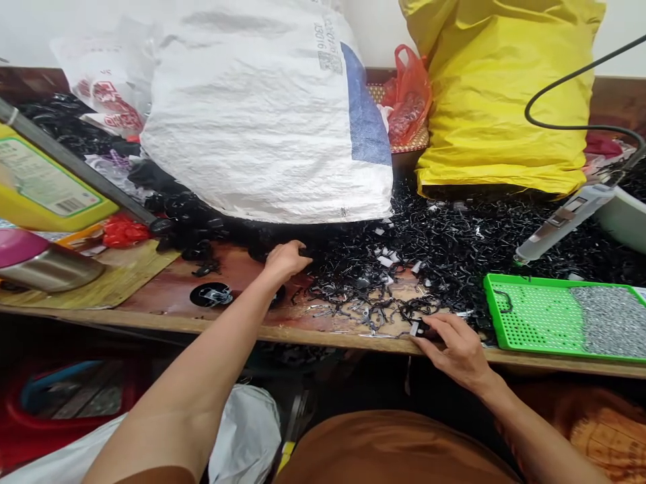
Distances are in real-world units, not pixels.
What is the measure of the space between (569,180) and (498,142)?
172mm

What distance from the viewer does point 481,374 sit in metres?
0.210

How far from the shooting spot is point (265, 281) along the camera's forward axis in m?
0.314

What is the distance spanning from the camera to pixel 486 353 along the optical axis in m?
0.250

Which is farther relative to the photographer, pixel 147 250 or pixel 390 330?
pixel 147 250

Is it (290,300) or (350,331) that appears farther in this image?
(290,300)

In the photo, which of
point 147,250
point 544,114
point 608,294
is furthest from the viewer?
point 147,250

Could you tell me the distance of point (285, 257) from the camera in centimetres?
35.1

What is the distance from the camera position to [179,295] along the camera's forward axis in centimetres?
45.3

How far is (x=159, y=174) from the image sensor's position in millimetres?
551

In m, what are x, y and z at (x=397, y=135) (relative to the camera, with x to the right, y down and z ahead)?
(0.170, -0.326, 0.460)

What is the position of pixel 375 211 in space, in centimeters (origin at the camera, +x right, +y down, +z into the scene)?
(9.2, -7.2, 36.5)

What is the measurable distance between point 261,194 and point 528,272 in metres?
0.493

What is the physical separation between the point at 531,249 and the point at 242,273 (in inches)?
19.91

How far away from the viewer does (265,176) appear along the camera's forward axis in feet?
1.233

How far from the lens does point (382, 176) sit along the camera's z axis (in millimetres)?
389

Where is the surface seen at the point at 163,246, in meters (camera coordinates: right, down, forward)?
(-0.302, 0.012, 0.534)

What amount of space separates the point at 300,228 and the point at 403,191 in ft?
0.906

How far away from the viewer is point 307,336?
1.090ft

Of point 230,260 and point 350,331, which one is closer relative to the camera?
point 350,331

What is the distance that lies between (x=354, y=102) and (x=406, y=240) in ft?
1.096

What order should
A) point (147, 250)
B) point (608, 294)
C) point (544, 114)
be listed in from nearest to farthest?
point (608, 294), point (544, 114), point (147, 250)

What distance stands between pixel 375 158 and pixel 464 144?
0.224m
